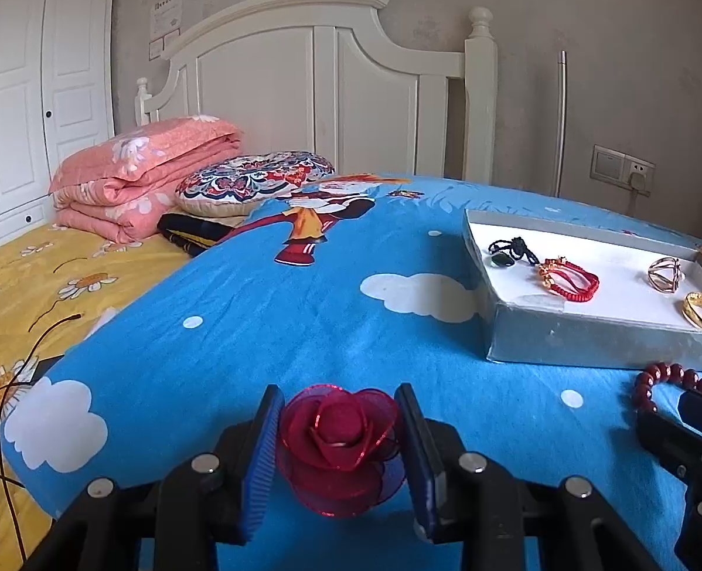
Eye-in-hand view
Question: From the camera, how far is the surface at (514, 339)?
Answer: Roughly 164 mm from the viewpoint.

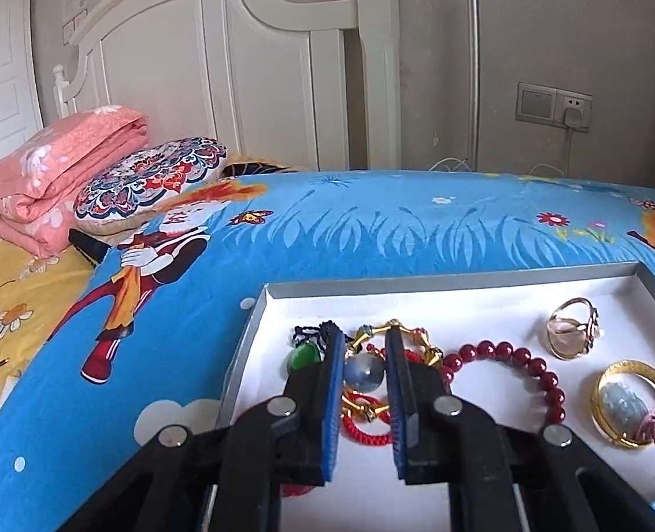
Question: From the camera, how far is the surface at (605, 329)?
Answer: Roughly 193 mm from the viewpoint.

